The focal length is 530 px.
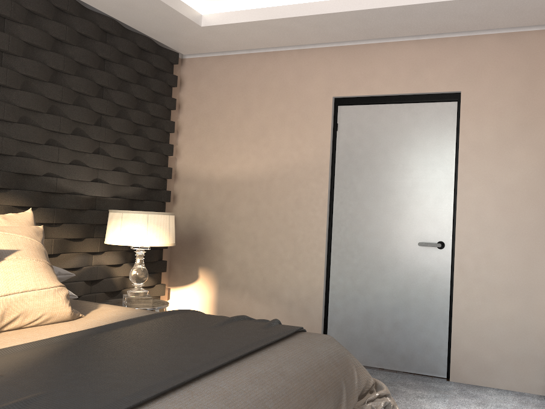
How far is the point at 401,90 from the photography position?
3.94 m

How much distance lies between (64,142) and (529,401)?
3480 millimetres

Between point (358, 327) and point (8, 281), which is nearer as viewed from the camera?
point (8, 281)

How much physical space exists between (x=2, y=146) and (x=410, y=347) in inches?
118

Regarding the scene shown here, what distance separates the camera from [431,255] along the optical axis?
12.6 ft

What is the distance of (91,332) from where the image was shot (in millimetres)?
2039

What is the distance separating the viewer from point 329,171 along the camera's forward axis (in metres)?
4.18

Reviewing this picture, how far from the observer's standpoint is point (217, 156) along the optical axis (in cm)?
466

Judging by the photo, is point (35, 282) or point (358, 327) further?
point (358, 327)

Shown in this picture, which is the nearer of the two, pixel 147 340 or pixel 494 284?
pixel 147 340

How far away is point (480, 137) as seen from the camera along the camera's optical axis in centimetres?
367

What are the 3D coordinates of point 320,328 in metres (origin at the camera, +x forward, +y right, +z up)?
(4.15, 0.38, -0.97)

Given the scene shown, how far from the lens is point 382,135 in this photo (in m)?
4.05

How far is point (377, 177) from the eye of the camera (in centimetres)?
405

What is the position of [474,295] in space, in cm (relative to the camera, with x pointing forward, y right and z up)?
(363, 143, -64)

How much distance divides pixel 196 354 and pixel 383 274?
2.44 meters

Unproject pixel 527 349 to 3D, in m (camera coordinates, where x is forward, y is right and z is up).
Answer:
(3.46, 1.73, -0.99)

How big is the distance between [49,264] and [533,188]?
9.78 feet

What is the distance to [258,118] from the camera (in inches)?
177

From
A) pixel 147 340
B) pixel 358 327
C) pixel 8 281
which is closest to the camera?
pixel 147 340

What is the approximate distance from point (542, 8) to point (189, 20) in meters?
2.40

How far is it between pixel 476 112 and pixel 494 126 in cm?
16

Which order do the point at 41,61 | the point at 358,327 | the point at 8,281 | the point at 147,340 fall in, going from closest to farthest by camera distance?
the point at 147,340 → the point at 8,281 → the point at 41,61 → the point at 358,327
